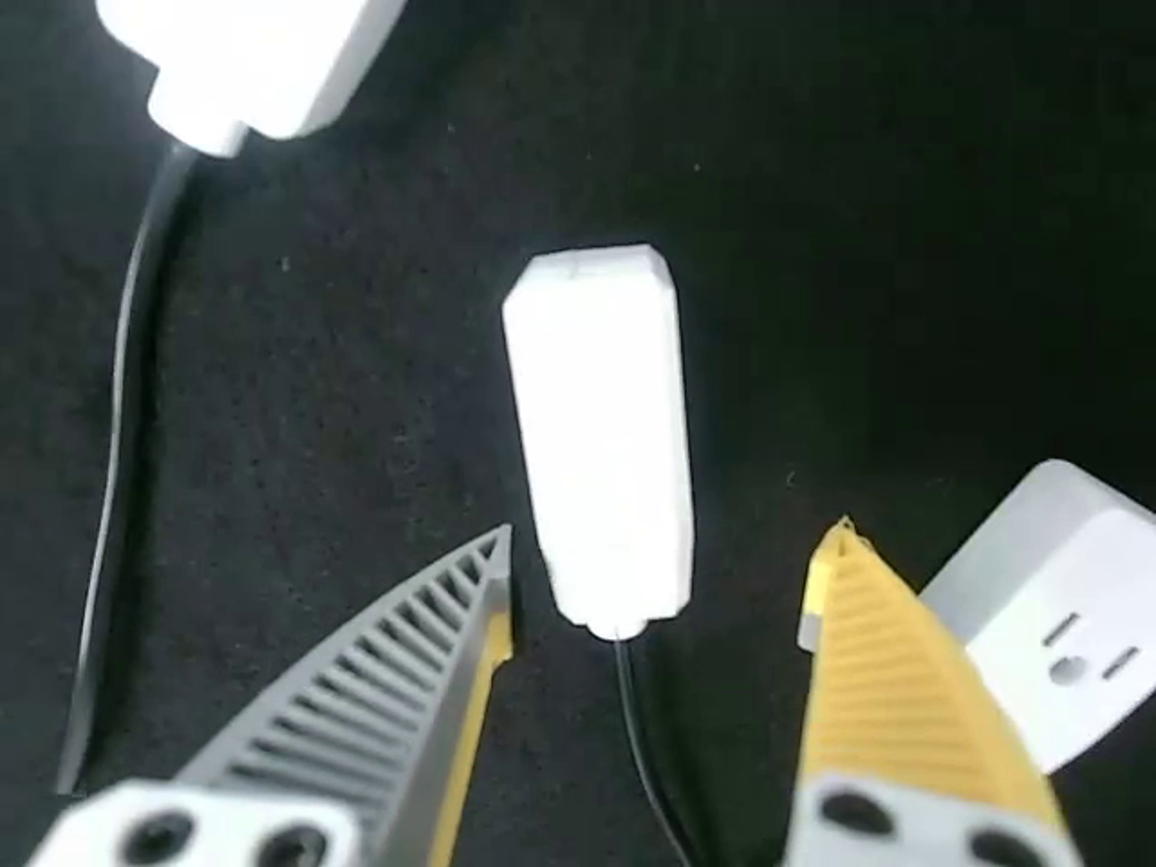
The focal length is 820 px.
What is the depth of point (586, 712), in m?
0.16
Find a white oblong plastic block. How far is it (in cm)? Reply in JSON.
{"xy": [600, 423], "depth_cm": 10.3}
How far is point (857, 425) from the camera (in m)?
0.14
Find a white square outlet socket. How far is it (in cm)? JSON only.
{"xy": [1059, 631], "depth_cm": 12.7}
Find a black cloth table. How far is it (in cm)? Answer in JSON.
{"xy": [866, 217], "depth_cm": 12.3}
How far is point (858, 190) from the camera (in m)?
0.12
